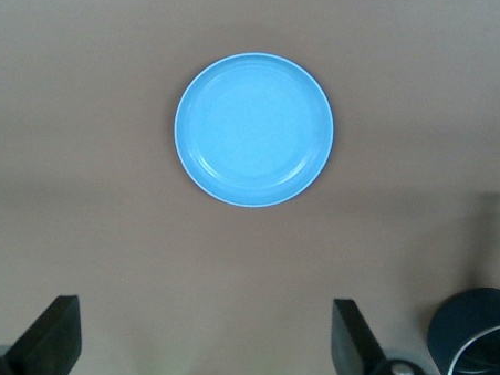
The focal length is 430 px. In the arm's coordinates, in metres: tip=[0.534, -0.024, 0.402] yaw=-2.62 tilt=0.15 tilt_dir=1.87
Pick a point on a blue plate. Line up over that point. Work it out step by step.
Blue plate: at (253, 124)
Going straight down, the gripper lands at: (236, 120)
Gap right in the picture ≈ 0.022 m
Gap up in the picture ≈ -0.006 m
Picture right, in the arm's axes = (cos(yaw), sin(yaw)) = (cos(-2.62), sin(-2.62)) = (-0.867, -0.498)
Picture up, in the arm's axes = (-sin(yaw), cos(yaw)) = (0.498, -0.867)
Move = gap right × picture right + gap up × picture up = 0.022 × (-0.867, -0.498) + (-0.006) × (0.498, -0.867) = (-0.022, -0.006) m
Target = tip + move = (0.534, -0.024) + (-0.022, -0.006) = (0.512, -0.030) m
Length of the move = √((-0.022)² + (-0.006)²) = 0.023 m
Already lined up (within 0.02 m)? 0.023 ≥ 0.02, so no
